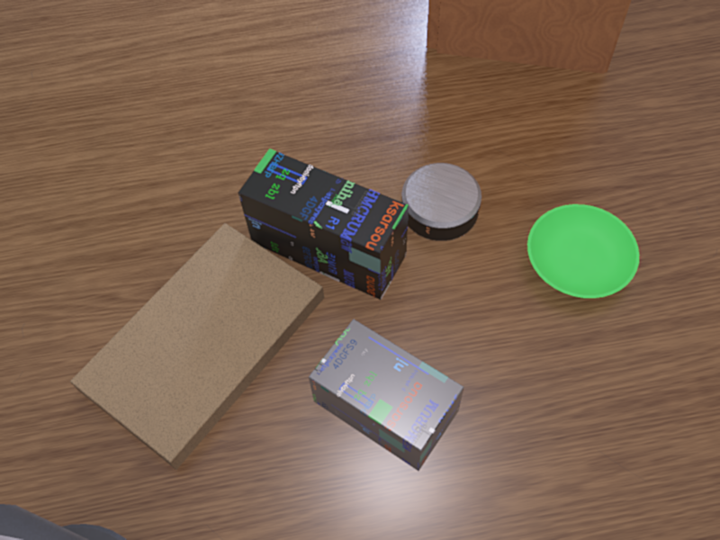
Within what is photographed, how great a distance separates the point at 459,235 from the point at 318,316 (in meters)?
0.175

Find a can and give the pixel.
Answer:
(441, 202)

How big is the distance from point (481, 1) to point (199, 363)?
519 millimetres

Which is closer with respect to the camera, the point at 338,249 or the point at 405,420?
the point at 405,420

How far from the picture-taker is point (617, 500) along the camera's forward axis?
70.9 centimetres

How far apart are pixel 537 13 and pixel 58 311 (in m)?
0.627

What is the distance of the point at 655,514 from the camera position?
2.303ft

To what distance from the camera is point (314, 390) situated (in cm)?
73.0

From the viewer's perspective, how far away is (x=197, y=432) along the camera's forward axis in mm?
728

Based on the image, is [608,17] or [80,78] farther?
[80,78]

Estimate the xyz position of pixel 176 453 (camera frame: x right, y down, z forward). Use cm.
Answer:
(-16.7, 16.7, 71.7)

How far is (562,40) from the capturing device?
0.934 meters

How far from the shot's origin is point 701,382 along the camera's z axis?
762 millimetres

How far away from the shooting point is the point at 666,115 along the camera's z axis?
93.0 centimetres

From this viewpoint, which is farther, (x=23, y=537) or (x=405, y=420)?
(x=405, y=420)

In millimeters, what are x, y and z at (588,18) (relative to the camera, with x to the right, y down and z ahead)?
(261, -287, 900)

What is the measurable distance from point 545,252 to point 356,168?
23.4 cm

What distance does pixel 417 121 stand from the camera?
3.073 ft
